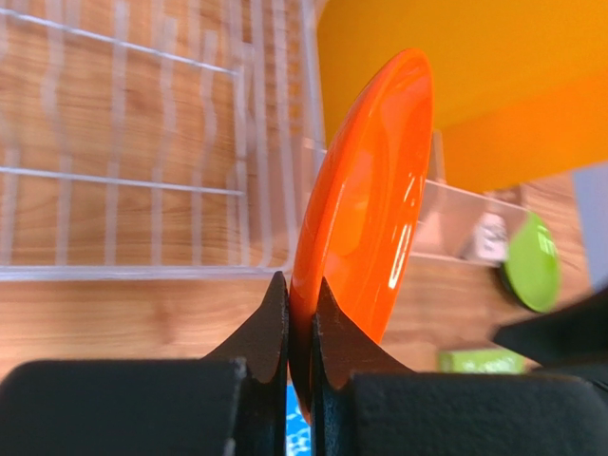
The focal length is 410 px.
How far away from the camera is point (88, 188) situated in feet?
0.989

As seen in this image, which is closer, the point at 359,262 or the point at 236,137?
the point at 359,262

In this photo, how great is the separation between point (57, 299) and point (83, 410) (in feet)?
0.952

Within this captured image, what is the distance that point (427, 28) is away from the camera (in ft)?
0.977

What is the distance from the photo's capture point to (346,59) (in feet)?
1.200

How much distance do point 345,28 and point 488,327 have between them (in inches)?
16.46

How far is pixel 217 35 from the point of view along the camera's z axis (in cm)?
39.1

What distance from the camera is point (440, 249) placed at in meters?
0.482

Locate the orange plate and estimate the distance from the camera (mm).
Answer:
(365,214), 192 mm

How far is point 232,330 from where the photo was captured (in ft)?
1.125

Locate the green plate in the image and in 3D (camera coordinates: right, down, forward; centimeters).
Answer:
[533,266], at (34.3, 5.8, 60.8)

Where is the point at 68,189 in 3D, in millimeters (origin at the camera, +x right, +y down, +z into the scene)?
(-169, -28, 293)

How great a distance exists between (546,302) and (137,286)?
57.0 cm

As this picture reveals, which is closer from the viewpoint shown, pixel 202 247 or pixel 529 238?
pixel 202 247

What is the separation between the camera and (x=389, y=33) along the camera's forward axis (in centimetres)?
32.6

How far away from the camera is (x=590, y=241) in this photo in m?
0.789

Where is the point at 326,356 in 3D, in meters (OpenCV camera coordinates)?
(0.004, 0.024, 0.076)

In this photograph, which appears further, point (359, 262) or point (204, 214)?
point (204, 214)

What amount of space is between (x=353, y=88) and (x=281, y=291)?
271 mm
